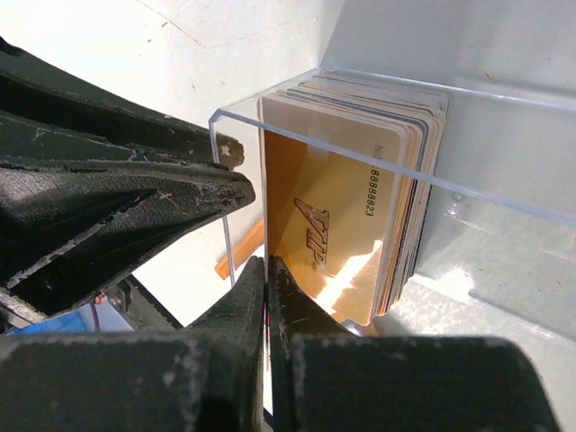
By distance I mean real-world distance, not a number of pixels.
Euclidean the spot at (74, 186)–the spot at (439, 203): 0.133 meters
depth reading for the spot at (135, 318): 0.492 meters
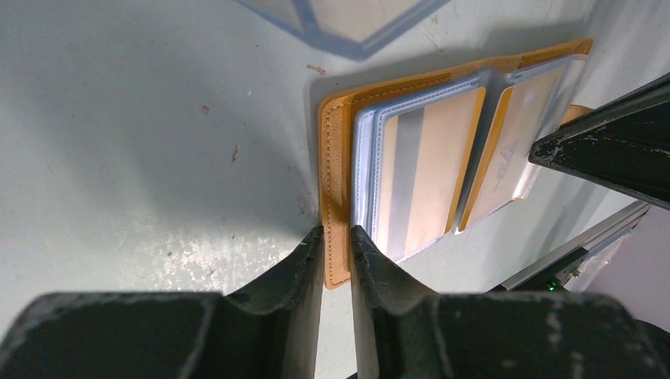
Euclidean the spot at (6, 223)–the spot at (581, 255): 0.531 meters
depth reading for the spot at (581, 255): 0.430 meters
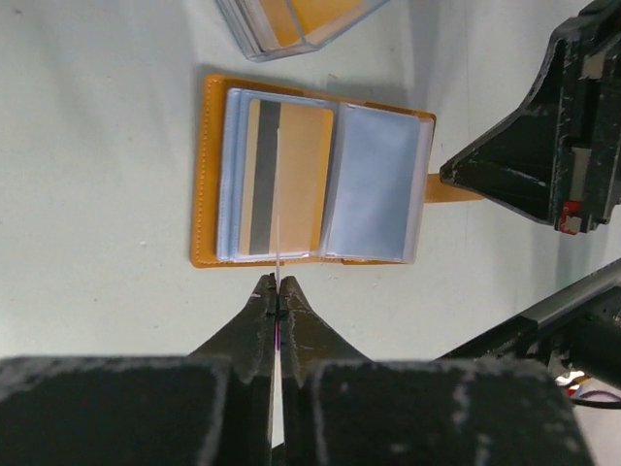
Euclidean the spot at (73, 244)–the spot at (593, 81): 0.249 meters
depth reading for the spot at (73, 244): 0.195 meters
